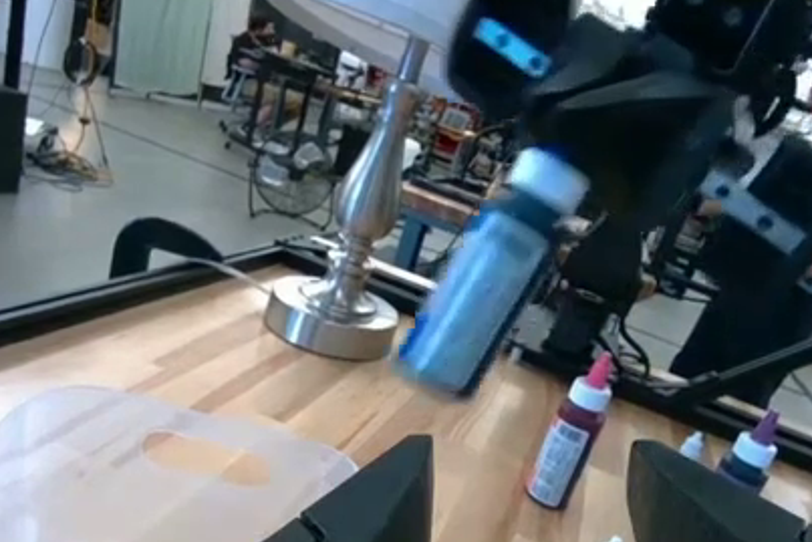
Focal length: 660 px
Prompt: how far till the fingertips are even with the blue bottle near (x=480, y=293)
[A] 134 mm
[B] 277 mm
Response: A

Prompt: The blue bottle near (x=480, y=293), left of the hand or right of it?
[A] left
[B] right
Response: A

